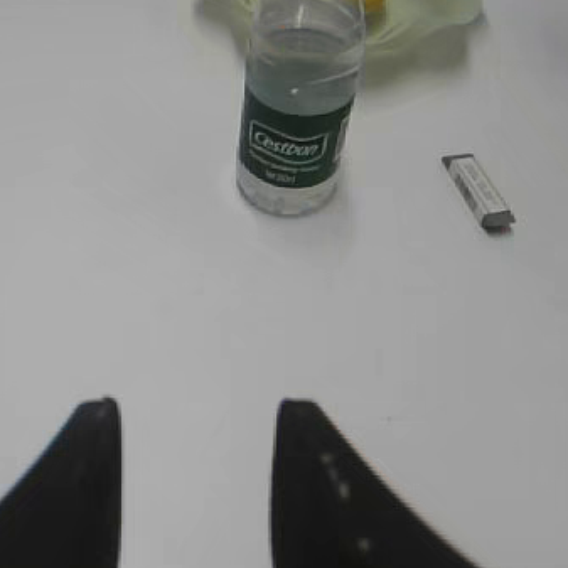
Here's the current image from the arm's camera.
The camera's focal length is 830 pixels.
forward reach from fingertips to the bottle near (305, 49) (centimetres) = 30.3
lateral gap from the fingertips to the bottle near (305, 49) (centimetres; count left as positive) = -5.7
